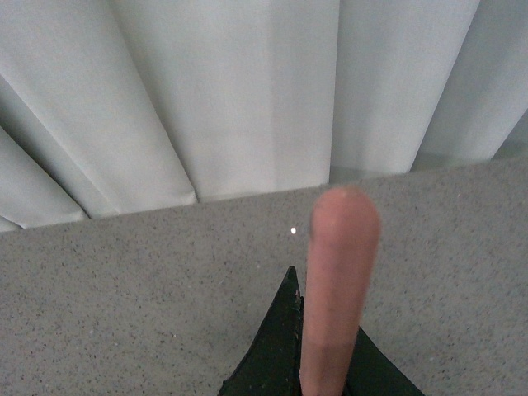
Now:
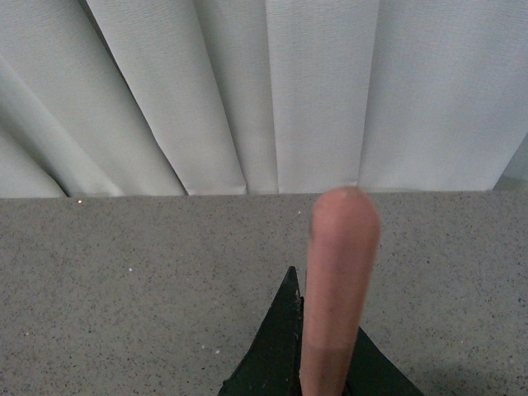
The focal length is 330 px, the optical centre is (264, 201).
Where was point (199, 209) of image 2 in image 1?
[30, 243]
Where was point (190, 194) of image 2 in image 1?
[22, 227]
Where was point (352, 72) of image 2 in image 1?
[109, 88]
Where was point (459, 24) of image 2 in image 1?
[204, 31]
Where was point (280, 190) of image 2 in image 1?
[117, 212]
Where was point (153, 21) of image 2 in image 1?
out of view
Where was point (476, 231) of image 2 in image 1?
[304, 227]
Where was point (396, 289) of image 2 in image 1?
[223, 299]
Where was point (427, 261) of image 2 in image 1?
[256, 265]
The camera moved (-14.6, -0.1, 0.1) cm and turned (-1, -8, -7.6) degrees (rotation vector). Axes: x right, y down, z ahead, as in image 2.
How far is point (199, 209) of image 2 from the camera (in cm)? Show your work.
In image 1: (30, 243)
Lens distortion: small
Corrected for the turn = (30, 243) rotated by (1, 8, 7.6) degrees = (91, 208)
Shift in x = 91 - 199 = -108 px
Pixels from centre = 91 - 264 = -173 px
Depth = (focal length * move right - pixels from centre * move ahead) / shift = (330 * (-14.6) - (-173) * 0.1) / (-108) = (-4818 - (-17.3)) / (-108) = -4800.7 / (-108) = 44.5 cm
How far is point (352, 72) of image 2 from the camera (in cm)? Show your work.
In image 1: (109, 88)
Lens distortion: small
Corrected for the turn = (109, 88) rotated by (1, 8, 7.6) degrees = (177, 72)
Shift in x = 177 - 352 = -175 px
Pixels from centre = 177 - 264 = -87 px
Depth = (focal length * move right - pixels from centre * move ahead) / shift = (330 * (-14.6) - (-87) * 0.1) / (-175) = (-4818 - (-8.7)) / (-175) = -4809.3 / (-175) = 27.5 cm
